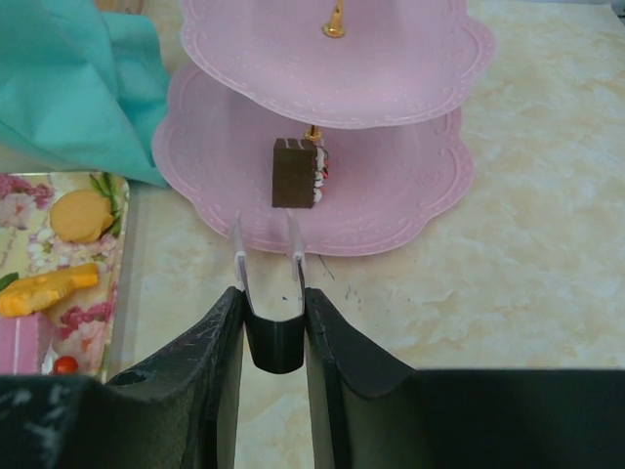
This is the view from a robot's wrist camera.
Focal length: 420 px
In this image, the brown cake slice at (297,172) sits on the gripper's right.
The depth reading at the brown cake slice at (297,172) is 305mm.
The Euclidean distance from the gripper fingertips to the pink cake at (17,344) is 176mm.
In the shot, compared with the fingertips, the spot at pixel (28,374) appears lower.
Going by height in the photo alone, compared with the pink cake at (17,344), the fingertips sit higher.
